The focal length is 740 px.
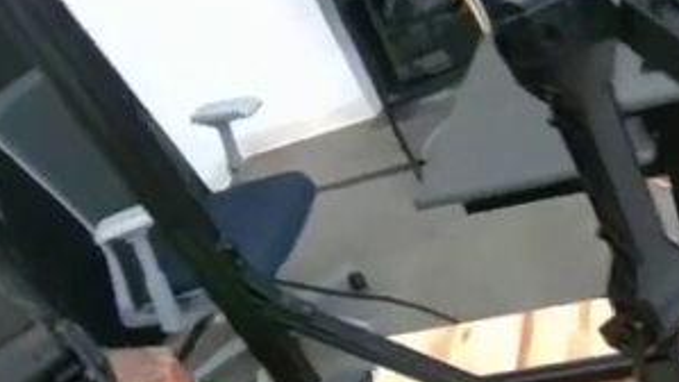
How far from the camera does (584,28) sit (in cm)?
47.3

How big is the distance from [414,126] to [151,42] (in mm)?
1192

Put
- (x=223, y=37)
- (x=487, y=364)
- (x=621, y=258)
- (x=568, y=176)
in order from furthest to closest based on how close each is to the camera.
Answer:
1. (x=223, y=37)
2. (x=568, y=176)
3. (x=487, y=364)
4. (x=621, y=258)

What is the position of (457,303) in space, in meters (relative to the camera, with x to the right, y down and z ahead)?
(0.385, 0.365, 2.367)

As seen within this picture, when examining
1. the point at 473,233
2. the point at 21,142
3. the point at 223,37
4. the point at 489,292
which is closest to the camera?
the point at 21,142

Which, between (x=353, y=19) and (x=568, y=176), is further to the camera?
(x=353, y=19)

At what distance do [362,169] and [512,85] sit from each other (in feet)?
7.44

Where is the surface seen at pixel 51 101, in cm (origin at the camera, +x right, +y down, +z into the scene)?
(-75.1, -23.0, 222.1)

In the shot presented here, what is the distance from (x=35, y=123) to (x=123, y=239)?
0.38 meters

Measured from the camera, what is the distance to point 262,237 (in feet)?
7.08

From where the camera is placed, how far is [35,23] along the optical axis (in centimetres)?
59.8

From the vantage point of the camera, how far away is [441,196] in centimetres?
110.0

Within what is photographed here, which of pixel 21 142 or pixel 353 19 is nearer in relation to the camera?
pixel 21 142

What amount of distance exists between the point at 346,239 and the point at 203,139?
0.67m

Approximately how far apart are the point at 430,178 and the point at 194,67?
2189 mm

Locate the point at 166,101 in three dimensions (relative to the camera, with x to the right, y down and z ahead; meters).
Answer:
(-0.655, -0.343, 3.178)

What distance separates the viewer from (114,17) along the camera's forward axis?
3.04m

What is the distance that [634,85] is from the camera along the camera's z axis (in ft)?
3.01

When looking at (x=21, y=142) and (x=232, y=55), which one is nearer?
(x=21, y=142)

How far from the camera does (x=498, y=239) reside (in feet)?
8.39

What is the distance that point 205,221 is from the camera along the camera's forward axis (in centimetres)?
69.2

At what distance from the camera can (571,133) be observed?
540 mm

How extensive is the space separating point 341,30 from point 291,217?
139.9 cm
